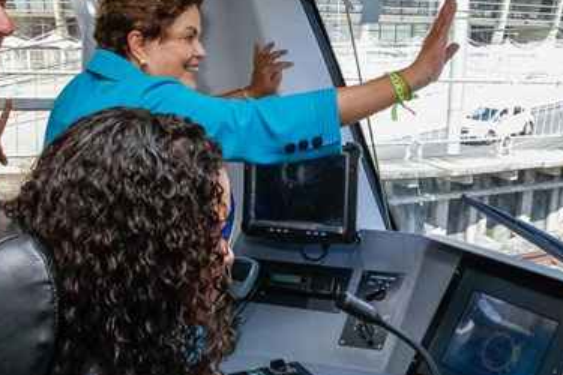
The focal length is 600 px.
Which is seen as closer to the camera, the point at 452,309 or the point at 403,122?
the point at 452,309

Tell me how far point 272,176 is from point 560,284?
103 centimetres

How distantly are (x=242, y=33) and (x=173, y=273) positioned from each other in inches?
67.5

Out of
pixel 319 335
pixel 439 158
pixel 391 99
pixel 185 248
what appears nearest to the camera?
pixel 185 248

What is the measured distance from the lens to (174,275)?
28.3 inches

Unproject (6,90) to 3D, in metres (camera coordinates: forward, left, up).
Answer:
(2.19, 1.01, 0.36)

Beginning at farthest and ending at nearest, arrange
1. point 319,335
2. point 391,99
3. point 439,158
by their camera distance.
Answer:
point 439,158 > point 319,335 > point 391,99

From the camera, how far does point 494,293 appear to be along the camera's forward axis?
56.6 inches

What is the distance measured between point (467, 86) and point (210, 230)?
4.27ft

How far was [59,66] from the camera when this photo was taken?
2265mm

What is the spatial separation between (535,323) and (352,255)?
0.64 m

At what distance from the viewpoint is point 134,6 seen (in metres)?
1.47

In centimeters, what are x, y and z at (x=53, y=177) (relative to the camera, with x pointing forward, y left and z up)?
(70, 26, 1)

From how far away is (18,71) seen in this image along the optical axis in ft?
7.23

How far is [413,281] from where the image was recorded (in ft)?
5.48

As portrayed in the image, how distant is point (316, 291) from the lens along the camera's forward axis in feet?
6.04

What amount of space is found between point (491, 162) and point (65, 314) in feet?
4.73

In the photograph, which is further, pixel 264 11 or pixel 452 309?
pixel 264 11

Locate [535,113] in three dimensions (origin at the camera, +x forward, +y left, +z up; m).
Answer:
(1.65, -0.70, 0.20)

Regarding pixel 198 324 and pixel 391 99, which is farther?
pixel 391 99

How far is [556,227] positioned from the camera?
5.26 ft

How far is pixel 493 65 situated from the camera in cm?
175

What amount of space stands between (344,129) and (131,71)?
1054 mm
